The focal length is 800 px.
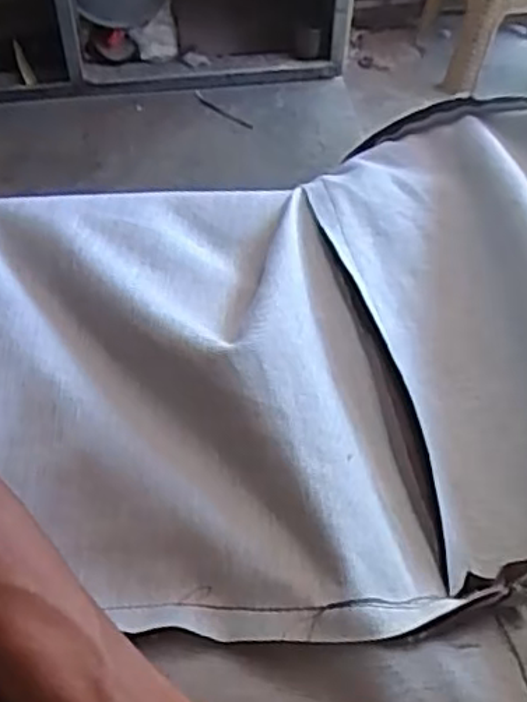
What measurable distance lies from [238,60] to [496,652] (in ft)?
5.374

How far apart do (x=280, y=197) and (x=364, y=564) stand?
0.926ft

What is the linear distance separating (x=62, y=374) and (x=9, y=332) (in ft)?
0.153

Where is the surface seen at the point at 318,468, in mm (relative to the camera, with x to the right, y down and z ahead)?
(26, 56, 382)

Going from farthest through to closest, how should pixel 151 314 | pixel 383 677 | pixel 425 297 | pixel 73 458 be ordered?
pixel 425 297
pixel 151 314
pixel 73 458
pixel 383 677

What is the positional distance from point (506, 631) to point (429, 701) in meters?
0.058

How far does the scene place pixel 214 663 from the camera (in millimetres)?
360

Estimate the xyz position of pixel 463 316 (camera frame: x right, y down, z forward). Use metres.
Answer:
(0.123, -0.021, 0.503)

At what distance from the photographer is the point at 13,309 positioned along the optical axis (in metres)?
0.469

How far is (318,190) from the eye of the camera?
1.859ft

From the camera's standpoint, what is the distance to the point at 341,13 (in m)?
1.684

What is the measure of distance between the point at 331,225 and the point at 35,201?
0.200 m

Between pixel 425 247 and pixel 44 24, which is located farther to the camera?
pixel 44 24

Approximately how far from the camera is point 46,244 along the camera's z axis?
49.9cm

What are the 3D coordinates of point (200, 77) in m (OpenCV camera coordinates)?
(-0.140, -0.601, 1.775)

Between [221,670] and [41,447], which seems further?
[41,447]

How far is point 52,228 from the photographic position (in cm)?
51.5

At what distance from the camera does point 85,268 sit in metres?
0.480

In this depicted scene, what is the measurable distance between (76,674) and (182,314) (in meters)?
0.208

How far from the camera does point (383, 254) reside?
21.28 inches

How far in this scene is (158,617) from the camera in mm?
370

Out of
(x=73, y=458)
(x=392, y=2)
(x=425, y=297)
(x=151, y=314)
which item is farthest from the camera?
(x=392, y=2)

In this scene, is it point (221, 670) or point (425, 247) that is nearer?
point (221, 670)
